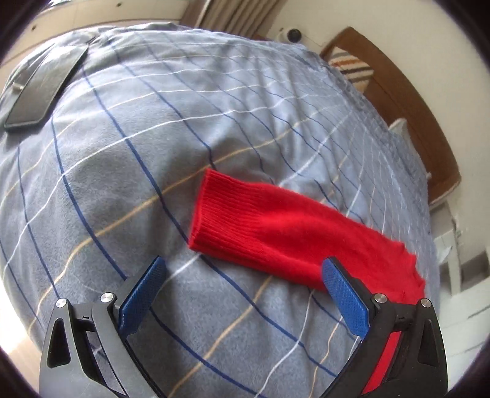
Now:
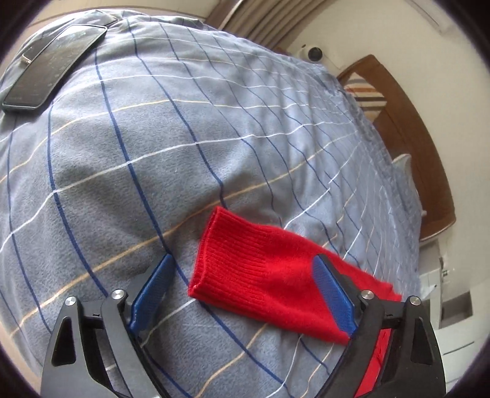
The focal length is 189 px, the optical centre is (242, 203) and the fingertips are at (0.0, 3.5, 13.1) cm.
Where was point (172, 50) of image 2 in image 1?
[151, 53]
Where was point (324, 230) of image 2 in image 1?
[319, 187]
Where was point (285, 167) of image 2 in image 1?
[271, 135]
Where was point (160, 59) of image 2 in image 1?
[142, 62]
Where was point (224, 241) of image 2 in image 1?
[217, 198]
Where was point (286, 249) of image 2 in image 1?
[280, 204]
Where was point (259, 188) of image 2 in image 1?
[245, 152]
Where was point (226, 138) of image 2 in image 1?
[209, 115]
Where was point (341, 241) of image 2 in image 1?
[340, 199]
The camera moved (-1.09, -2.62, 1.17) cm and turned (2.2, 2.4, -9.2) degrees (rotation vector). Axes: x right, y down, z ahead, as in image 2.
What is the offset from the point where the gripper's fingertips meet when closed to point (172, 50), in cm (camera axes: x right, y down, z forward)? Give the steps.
In image 1: (151, 53)
Lens distortion: too large to triangulate
Estimated depth ≈ 17.1 cm
Right of the camera ≈ -9.1 cm
Down from the camera ≈ -19.7 cm
Offset = (right, down, depth) - fingertips = (-9.1, -19.7, 17.1) - (0.0, 3.5, 13.1) = (-9.1, -23.2, 4.0) cm
Would the fingertips close on that exact spot? no
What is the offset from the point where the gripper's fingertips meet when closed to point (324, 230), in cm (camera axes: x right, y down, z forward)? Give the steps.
In image 1: (319, 187)
Lens distortion: too large to triangulate
Estimated depth ≈ 20.1 cm
Right of the camera ≈ 9.4 cm
Down from the camera ≈ 3.0 cm
Offset = (right, down, depth) - fingertips = (9.4, 3.0, 20.1) - (0.0, 3.5, 13.1) = (9.4, -0.5, 7.0) cm
Would the fingertips close on that exact spot? no
